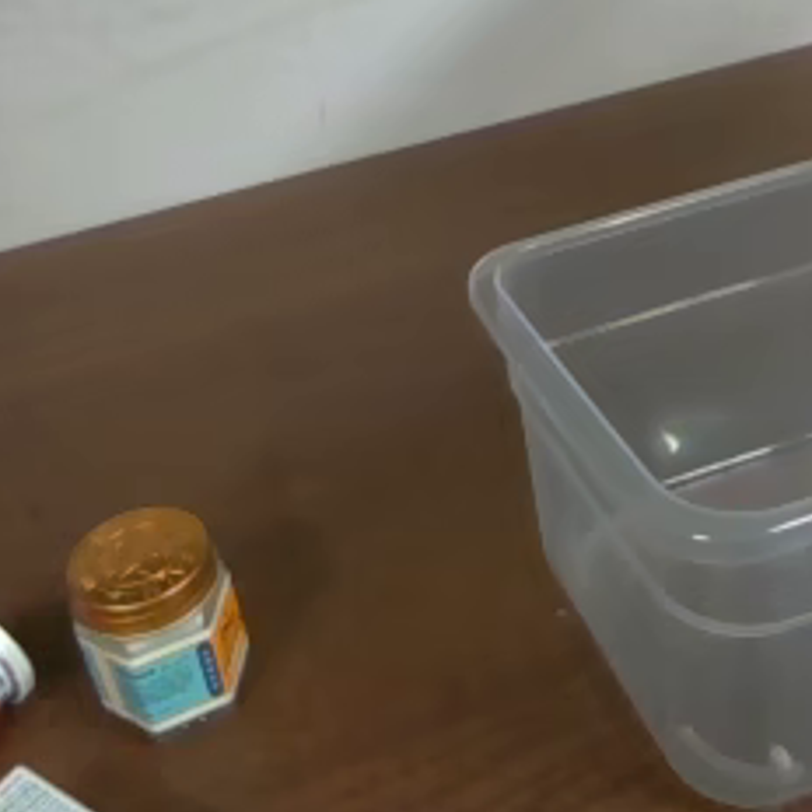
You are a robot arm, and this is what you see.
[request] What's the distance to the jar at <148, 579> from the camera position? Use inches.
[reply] 11.6 inches.
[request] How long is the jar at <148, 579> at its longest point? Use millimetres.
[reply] 60 millimetres.
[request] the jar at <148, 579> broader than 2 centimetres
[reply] Yes.
